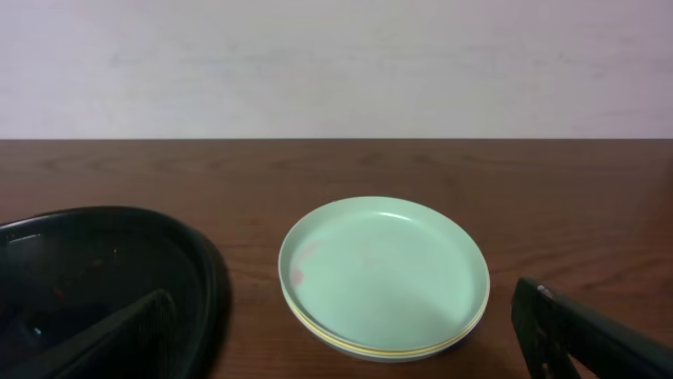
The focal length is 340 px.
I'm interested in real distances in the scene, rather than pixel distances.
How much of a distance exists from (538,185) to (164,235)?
1.590ft

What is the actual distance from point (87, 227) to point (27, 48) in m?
0.396

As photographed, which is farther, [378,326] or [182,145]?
[182,145]

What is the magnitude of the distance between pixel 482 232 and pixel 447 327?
14.9 centimetres

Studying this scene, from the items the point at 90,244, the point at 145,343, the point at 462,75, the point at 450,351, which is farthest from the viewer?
the point at 462,75

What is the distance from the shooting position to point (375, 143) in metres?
0.602

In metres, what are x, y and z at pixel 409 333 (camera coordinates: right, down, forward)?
(0.061, 0.117, 0.273)

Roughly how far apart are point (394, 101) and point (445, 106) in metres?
0.086

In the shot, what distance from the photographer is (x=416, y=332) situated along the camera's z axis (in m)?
0.274

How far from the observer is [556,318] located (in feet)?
0.249

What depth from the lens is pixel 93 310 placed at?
0.988 ft

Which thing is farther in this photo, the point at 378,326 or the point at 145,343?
the point at 378,326

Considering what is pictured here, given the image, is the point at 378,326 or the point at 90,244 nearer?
the point at 378,326

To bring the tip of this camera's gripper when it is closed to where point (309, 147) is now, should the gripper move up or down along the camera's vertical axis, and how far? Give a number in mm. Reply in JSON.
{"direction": "up", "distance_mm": 104}

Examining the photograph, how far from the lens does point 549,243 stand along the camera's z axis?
1.211 feet

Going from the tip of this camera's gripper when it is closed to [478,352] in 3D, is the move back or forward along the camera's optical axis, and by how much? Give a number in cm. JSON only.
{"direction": "forward", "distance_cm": 16.7}

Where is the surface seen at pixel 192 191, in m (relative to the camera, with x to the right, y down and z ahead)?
(-0.196, 0.004, 0.476)

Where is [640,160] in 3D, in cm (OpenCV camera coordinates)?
(48.1, -4.3, 52.8)

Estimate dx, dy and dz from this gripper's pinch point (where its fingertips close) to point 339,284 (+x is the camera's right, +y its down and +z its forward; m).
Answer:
(0.005, 0.055, 0.222)

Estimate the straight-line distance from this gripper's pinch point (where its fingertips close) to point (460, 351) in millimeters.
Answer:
215

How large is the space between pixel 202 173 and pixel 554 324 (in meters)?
0.514

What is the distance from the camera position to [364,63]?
0.549m

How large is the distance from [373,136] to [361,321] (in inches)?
15.33

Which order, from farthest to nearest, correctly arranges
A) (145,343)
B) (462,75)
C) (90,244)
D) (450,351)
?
(462,75)
(90,244)
(450,351)
(145,343)

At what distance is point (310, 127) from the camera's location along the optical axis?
60.9 cm

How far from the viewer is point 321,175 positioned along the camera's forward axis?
50.8 centimetres

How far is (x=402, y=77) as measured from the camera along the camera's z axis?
557mm
